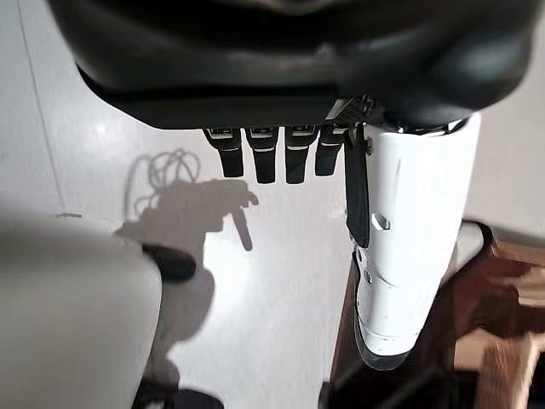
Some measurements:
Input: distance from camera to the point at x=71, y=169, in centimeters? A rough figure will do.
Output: It's 44cm away.
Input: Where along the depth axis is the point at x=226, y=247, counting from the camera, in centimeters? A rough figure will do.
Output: 42cm, roughly.
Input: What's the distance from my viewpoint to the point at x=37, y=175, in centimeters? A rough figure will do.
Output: The point at x=37, y=175 sits about 45cm away.
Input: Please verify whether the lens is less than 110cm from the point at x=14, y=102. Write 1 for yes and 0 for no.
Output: 1
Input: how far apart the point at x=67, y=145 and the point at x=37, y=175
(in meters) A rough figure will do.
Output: They're about 0.07m apart.
